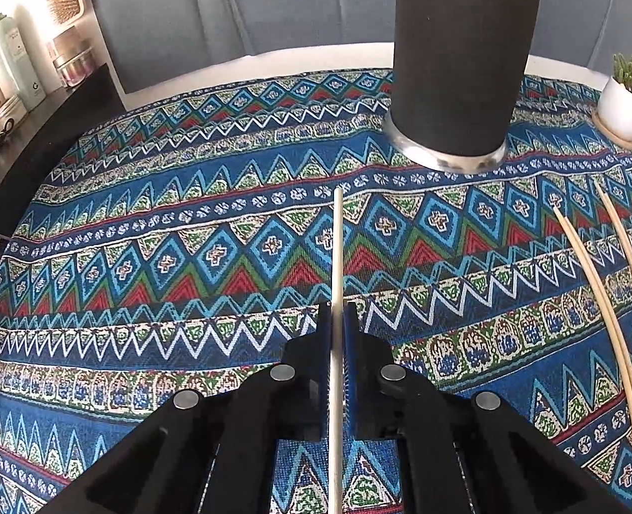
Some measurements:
distance from camera to the tall black holder located at x=460, y=55, in cm? Round it. Use a full sentence.

The image puts the tall black holder located at x=460, y=55 at a depth of 15 cm.

Camera distance of the patterned cloth located at x=160, y=261, in cm? Round it. Use a full sentence.

From the viewpoint of this photo, the patterned cloth located at x=160, y=261 is 19 cm away.

Where along the depth axis is point x=272, y=268, counting from the camera, in cm? Round it. Use a full sentence.

The camera's distance to point x=272, y=268 comes out to 18 cm.

Between the patterned cloth located at x=160, y=261 and the tall black holder located at x=460, y=55, what's the distance, in cm? Round it. Use a full sentence.

The tall black holder located at x=460, y=55 lies at a distance from the patterned cloth located at x=160, y=261 of about 24 cm.

Estimate the true distance between point x=161, y=141 and point x=224, y=384. (in cm) Round it. Use a full sentence.

Point x=161, y=141 and point x=224, y=384 sit about 26 cm from each other.

When you look at this picture and think about how far things are from the camera, which would you say is nearer, point x=224, y=384 or point x=161, y=141? Use a full sentence.

Of point x=224, y=384 and point x=161, y=141, the camera is closer to point x=224, y=384.

